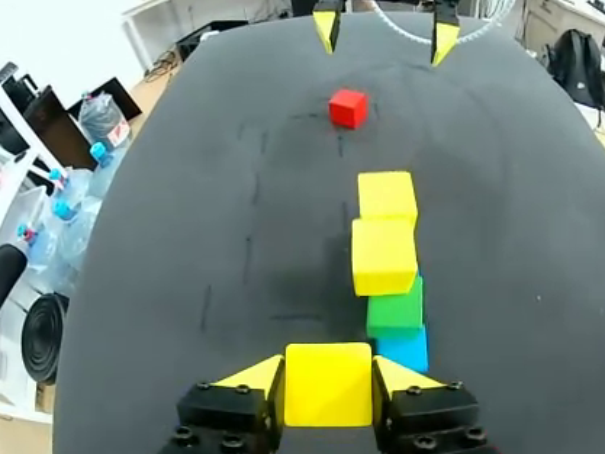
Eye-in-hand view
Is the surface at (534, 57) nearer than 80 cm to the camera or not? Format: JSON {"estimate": false}
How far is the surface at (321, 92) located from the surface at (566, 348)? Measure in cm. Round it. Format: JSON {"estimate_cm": 39}
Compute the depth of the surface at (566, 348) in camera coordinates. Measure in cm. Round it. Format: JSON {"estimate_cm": 16}
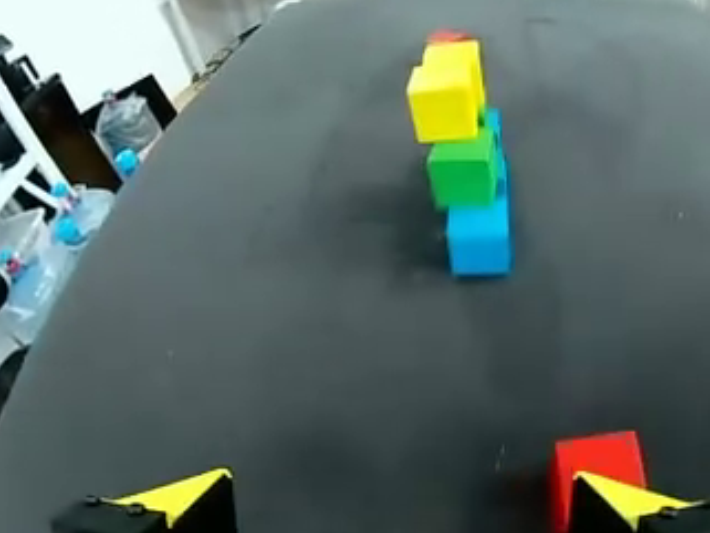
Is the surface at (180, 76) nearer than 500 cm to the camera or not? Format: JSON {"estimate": true}
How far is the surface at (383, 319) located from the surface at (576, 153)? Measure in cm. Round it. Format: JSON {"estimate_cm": 18}
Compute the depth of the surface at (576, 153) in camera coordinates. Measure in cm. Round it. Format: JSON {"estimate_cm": 29}
